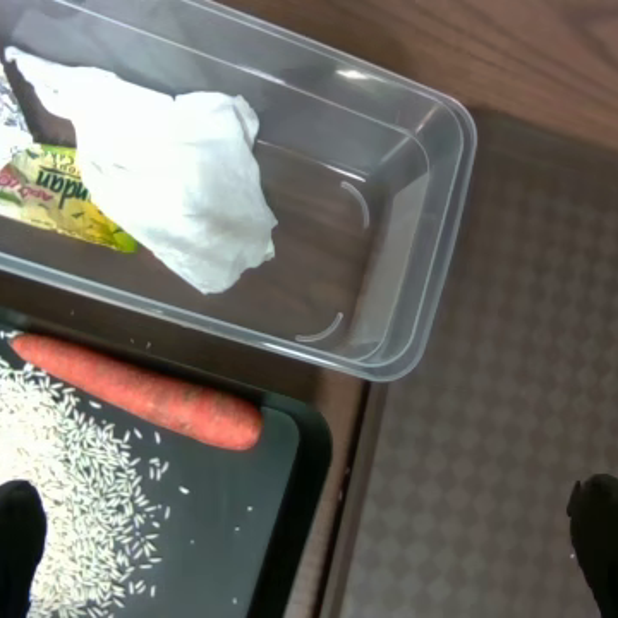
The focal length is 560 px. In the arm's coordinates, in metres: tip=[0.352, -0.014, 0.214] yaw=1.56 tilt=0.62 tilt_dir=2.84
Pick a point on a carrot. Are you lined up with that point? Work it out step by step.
Carrot: pixel (199, 412)
Going straight down, the gripper lands at: (231, 424)
Error right in the image ~ -0.015 m
Error up in the image ~ 0.005 m
Image right, in the arm's axes = (cos(yaw), sin(yaw)) = (cos(1.56), sin(1.56)) = (0.011, 1.000)
Image up, in the arm's axes = (-sin(yaw), cos(yaw)) = (-1.000, 0.011)
Move = error right * image right + error up * image up = -0.015 * (0.011, 1.000) + 0.005 * (-1.000, 0.011) = (-0.005, -0.015) m
Goal = tip + move = (0.352, -0.014) + (-0.005, -0.015) = (0.347, -0.029) m
Distance to move = sqrt((-0.005)**2 + (-0.015)**2) = 0.016 m
Lined up (within 0.02 m)? 0.016 < 0.02, so yes
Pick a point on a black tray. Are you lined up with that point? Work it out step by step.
Black tray: pixel (227, 574)
Going straight down, the gripper lands at: (231, 424)
Error right in the image ~ 0.002 m
Error up in the image ~ -0.083 m
Image right, in the arm's axes = (cos(yaw), sin(yaw)) = (cos(1.56), sin(1.56)) = (0.011, 1.000)
Image up, in the arm's axes = (-sin(yaw), cos(yaw)) = (-1.000, 0.011)
Move = error right * image right + error up * image up = 0.002 * (0.011, 1.000) + (-0.083) * (-1.000, 0.011) = (0.083, 0.001) m
Goal = tip + move = (0.352, -0.014) + (0.083, 0.001) = (0.435, -0.013) m
Distance to move = sqrt(0.083**2 + 0.001**2) = 0.083 m
Lined up (within 0.02 m)? 0.083 >= 0.02, so no
